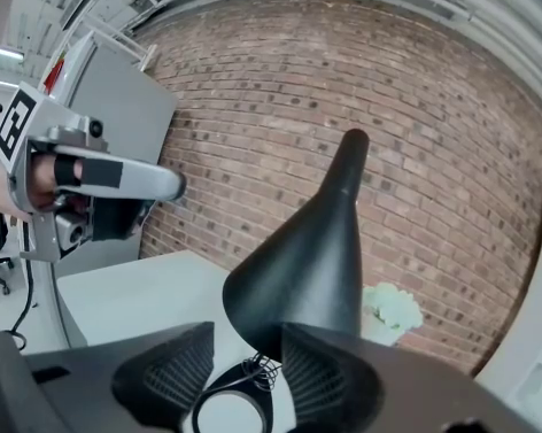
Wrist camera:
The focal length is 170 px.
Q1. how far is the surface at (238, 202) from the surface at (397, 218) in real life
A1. Approx. 661 mm

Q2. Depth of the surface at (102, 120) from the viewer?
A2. Approx. 446 mm

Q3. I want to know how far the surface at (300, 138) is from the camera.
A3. Approx. 697 mm

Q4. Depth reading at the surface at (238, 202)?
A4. Approx. 761 mm

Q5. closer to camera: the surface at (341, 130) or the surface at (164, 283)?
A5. The surface at (164, 283)

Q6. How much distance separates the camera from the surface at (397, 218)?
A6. Approx. 612 mm

